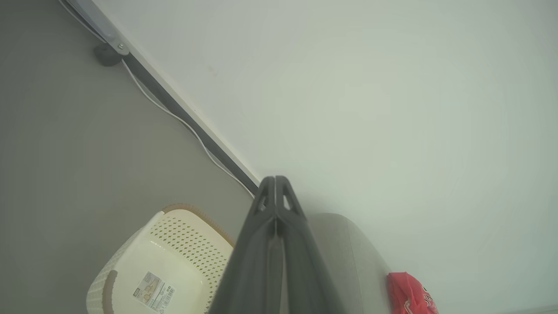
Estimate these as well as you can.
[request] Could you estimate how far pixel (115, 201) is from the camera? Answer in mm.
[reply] That's 454mm.
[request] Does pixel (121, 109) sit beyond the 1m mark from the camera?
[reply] No.
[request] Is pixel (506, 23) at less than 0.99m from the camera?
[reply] Yes.
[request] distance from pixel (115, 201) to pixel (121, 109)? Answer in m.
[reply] About 0.26m, straight-line.
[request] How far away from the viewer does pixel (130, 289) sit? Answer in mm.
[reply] It's roughly 400mm from the lens.
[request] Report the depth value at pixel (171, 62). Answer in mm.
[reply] That's 605mm.
